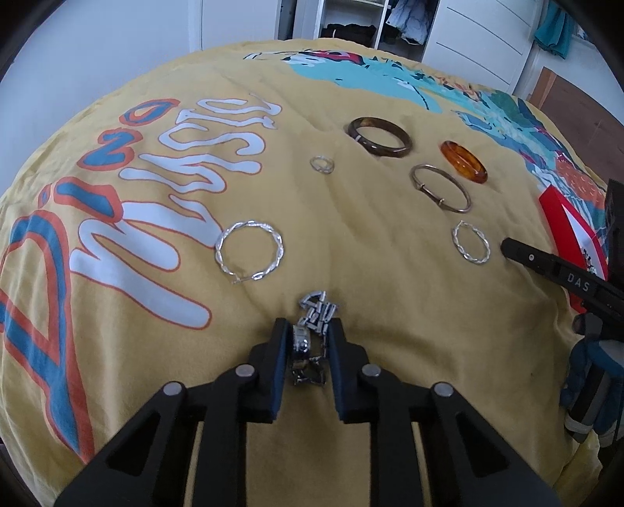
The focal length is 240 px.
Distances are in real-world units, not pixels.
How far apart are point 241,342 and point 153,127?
0.837ft

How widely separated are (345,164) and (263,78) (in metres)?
0.265

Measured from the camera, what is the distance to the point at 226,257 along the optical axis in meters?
0.124

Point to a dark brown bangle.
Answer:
(379, 137)

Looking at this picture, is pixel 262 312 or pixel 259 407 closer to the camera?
pixel 259 407

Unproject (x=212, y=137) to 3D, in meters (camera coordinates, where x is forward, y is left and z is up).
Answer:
(0.186, 0.088, 0.115)

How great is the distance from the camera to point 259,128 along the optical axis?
20.3cm

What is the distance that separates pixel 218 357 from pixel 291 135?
19.7 cm

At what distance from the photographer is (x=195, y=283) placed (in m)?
0.110

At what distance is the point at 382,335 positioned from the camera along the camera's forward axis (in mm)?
114

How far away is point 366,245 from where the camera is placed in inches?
5.59

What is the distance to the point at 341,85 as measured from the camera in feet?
1.039

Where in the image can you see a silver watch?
(310, 343)

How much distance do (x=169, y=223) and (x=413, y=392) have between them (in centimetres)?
14.8

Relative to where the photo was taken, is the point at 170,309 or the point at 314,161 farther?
the point at 314,161

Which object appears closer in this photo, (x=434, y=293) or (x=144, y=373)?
(x=144, y=373)

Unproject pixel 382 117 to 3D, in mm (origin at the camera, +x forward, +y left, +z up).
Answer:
(263, -97, 191)

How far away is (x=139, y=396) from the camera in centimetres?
7.5

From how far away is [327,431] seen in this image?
0.087 meters

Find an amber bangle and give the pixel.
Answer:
(463, 161)

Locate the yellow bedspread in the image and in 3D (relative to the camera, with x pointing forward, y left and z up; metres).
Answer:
(351, 250), at (0.138, -0.025, 0.008)

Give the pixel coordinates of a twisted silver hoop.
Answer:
(250, 252)

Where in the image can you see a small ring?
[322, 164]
